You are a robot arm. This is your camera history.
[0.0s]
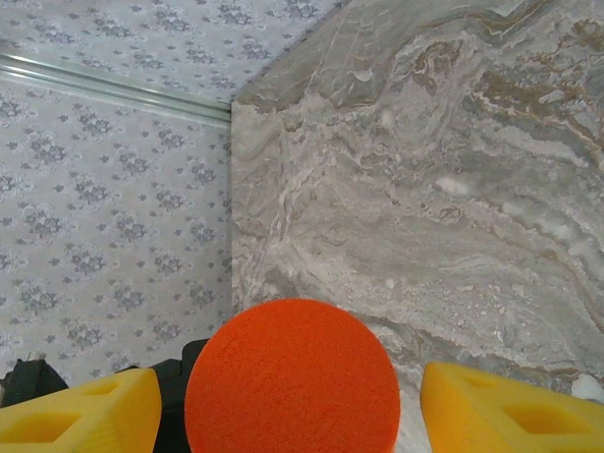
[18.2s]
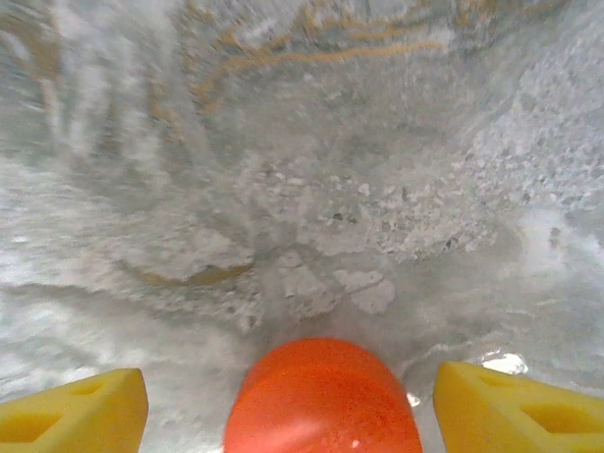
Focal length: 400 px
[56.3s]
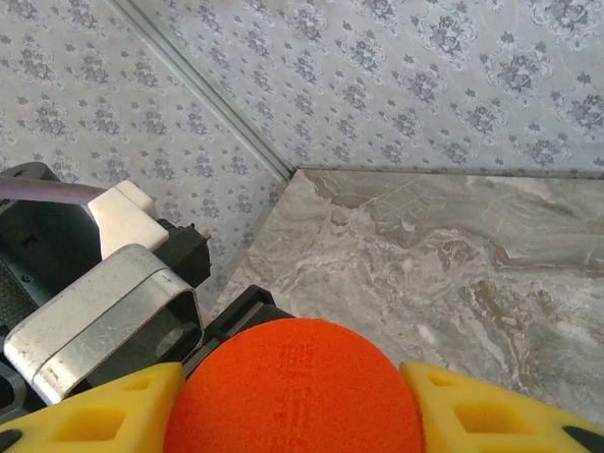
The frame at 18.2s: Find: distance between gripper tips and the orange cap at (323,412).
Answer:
~1.2 cm
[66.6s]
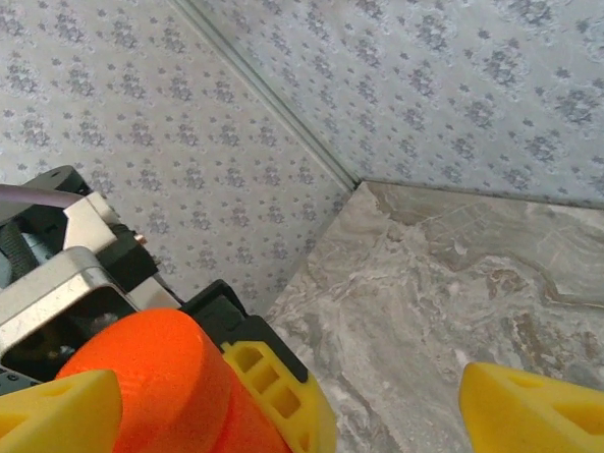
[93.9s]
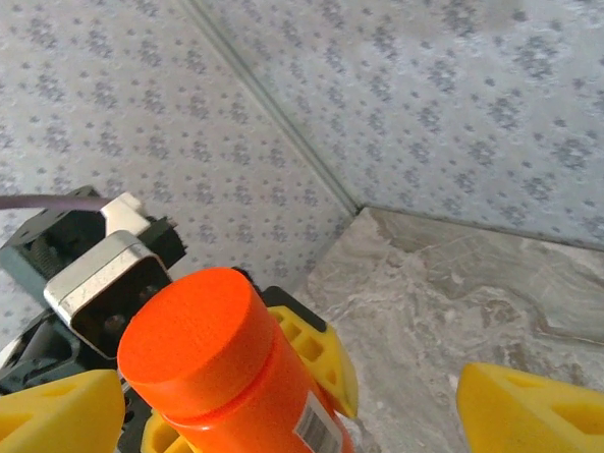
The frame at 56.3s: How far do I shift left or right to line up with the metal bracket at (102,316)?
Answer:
4.5 cm to the left
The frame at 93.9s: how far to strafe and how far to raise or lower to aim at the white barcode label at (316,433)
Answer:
1.1 cm to the right, then 6.1 cm down
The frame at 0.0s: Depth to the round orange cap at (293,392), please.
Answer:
~9.1 cm
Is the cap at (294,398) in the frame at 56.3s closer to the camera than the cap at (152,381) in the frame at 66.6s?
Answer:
Yes
